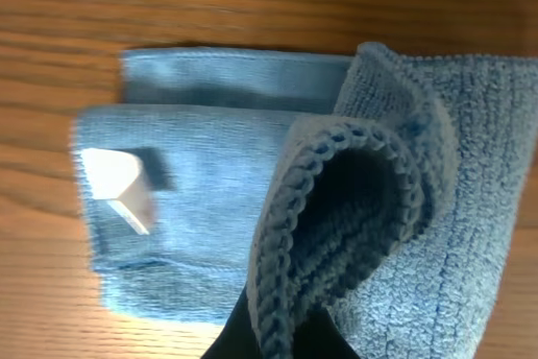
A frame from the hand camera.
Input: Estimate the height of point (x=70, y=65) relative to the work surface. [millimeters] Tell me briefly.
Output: Point (x=70, y=65) is 0 mm above the work surface.
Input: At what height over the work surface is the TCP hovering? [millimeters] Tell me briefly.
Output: To bring its tips level with the work surface, the hand must descend 62 mm.
